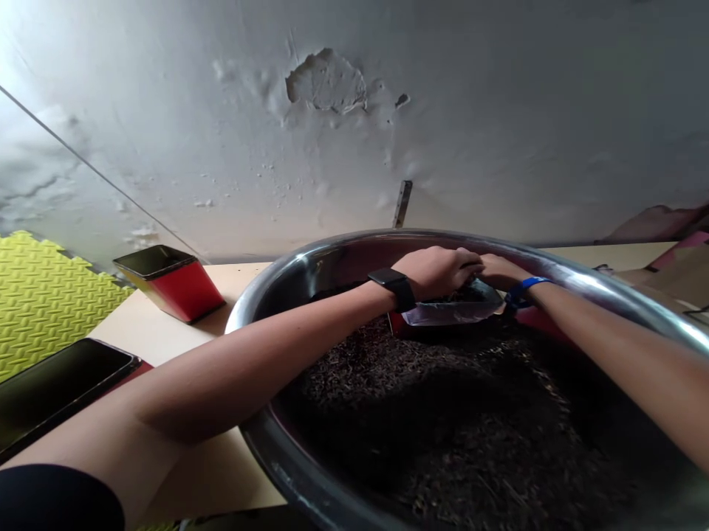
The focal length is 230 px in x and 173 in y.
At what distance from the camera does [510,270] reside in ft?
1.049

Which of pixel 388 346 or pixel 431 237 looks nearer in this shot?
pixel 388 346

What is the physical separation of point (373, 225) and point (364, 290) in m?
0.490

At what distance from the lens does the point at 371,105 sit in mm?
491

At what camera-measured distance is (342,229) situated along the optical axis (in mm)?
697

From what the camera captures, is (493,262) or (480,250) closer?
(493,262)

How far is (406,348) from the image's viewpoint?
40.9 centimetres

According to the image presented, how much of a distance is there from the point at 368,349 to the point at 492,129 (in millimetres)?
702

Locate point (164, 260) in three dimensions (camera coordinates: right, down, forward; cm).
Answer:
(-42.4, -1.5, 50.1)

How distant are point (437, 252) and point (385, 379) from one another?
0.244 metres

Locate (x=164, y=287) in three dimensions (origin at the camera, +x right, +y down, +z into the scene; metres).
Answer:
(-0.343, 0.053, 0.407)

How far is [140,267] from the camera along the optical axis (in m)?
0.483

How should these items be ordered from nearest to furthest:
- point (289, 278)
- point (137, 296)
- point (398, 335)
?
point (289, 278), point (398, 335), point (137, 296)

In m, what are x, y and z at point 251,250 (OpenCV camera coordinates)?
(-0.325, -0.063, 0.719)

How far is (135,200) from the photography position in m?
0.560

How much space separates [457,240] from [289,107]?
0.515m

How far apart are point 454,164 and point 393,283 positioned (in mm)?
552

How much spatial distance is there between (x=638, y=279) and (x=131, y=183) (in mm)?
1421

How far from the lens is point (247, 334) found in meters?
0.196

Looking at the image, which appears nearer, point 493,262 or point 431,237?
point 493,262

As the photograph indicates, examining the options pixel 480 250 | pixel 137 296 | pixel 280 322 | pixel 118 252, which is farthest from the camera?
pixel 118 252

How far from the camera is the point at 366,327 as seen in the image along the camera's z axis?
45.7 cm

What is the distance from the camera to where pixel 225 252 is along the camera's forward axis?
0.713 meters
